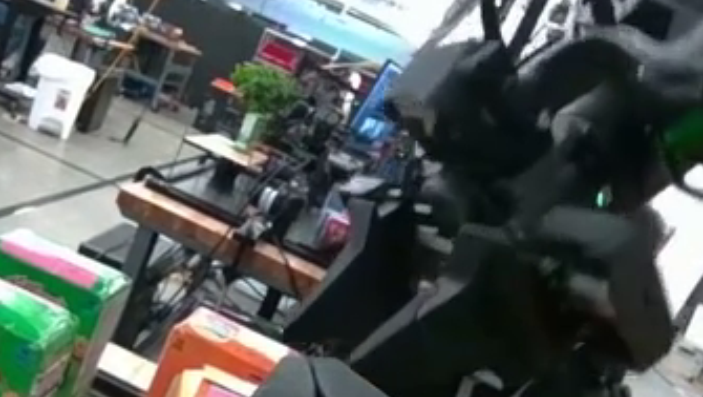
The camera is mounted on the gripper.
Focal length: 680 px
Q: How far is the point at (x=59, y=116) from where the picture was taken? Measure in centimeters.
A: Its depth is about 500.3 cm.
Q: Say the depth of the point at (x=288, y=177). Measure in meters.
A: The point at (x=288, y=177) sits about 1.884 m away.
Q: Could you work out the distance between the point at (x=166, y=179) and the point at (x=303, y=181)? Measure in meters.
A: That's roughly 0.429 m.
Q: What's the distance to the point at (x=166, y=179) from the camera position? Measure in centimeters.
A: Close to 199.6 cm.
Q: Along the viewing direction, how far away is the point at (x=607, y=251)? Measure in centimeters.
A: The camera is 23.5 cm from the point at (x=607, y=251).
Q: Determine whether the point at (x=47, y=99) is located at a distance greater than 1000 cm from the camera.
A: no
